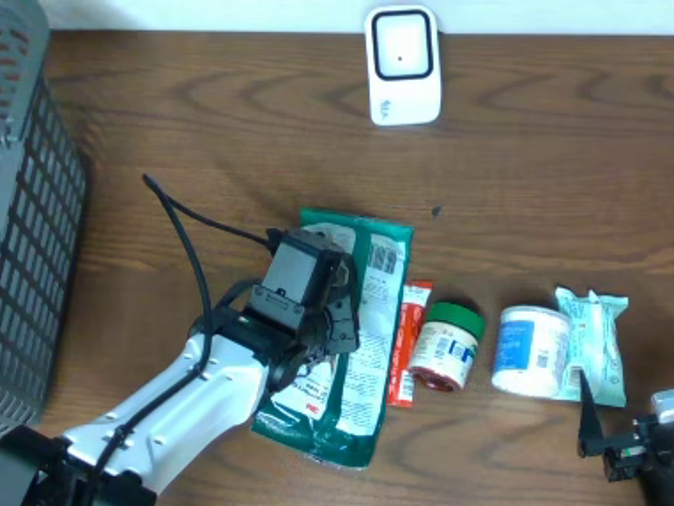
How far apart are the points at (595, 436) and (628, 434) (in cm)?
2.8
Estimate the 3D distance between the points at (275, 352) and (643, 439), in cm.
32.8
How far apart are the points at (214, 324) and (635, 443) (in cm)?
37.2
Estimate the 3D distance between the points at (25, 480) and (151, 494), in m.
0.068
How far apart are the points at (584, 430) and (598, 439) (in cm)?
1.4
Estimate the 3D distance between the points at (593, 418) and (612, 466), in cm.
4.5
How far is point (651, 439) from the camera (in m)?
0.696
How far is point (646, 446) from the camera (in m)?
0.694
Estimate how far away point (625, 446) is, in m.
0.698
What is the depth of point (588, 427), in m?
0.714
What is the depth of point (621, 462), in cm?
69.5
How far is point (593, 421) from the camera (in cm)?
71.7
